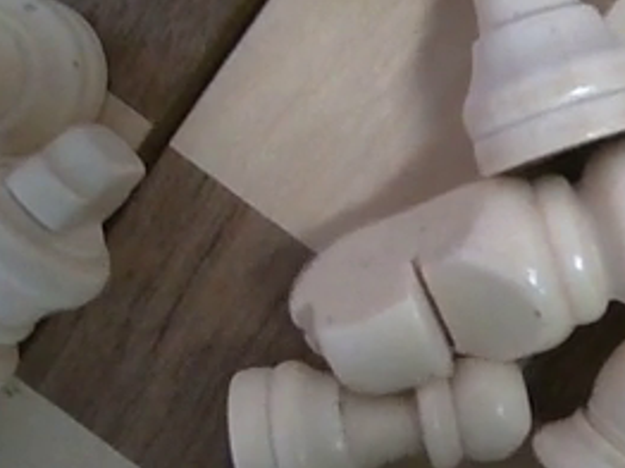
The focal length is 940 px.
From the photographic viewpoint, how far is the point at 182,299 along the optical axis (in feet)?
0.333

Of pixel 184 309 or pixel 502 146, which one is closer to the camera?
pixel 502 146

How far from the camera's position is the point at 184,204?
0.329 ft

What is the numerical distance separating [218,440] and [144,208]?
26 millimetres

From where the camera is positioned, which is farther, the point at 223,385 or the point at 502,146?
the point at 223,385

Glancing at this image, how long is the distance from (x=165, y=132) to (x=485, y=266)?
39 millimetres

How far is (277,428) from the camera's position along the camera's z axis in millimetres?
90

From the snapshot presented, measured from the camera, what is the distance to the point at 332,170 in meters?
0.096

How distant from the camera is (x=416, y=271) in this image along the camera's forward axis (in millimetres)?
83

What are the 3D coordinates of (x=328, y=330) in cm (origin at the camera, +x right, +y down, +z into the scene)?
(0.2, 0.9, 8.4)

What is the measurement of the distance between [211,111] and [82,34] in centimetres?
1.4

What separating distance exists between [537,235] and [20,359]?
0.192ft

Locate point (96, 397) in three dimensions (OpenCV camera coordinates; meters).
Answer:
(-0.023, 0.018, 0.105)

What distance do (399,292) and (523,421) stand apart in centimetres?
1.7

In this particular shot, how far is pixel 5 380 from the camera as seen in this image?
0.099m

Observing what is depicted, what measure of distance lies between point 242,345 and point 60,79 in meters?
0.032

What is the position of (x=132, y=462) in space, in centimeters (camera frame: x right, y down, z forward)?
(-1.9, 2.5, 10.5)

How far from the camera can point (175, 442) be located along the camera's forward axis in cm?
10.3

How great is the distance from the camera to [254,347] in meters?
0.100

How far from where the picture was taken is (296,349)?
0.099 metres
